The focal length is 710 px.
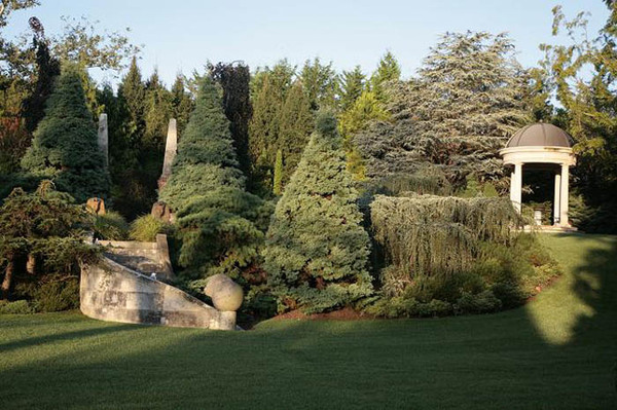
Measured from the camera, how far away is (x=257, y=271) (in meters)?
17.1

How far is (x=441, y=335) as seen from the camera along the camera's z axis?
13164mm

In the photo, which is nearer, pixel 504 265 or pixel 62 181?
pixel 504 265

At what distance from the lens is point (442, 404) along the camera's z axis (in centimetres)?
701

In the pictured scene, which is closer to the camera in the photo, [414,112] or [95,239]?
[95,239]

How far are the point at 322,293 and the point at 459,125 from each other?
18.8 m

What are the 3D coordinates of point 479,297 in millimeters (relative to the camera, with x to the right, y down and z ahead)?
(3762, 2033, 15492)

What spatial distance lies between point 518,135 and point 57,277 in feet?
62.9

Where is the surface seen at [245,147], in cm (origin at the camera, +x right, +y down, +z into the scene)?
(-257, -234, 2861)

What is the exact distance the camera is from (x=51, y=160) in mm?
21047

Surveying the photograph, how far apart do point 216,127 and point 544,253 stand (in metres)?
10.2

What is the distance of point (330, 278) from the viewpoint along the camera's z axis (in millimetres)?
15570

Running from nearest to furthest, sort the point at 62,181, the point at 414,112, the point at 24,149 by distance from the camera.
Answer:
the point at 62,181 < the point at 24,149 < the point at 414,112

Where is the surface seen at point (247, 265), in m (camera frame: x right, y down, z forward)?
(-1.48, 1.47, 17.03)

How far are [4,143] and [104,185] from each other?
15.3ft

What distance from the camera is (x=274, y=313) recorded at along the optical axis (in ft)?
51.8

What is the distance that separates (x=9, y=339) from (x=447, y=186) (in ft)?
51.6

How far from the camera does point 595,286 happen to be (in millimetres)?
16562

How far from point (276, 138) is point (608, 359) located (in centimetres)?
2153

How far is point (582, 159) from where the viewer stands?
26875mm

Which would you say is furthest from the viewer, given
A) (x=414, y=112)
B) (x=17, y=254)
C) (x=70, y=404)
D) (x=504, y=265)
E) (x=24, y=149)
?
(x=414, y=112)

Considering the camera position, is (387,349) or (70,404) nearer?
(70,404)

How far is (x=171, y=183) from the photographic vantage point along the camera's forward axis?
21438 mm
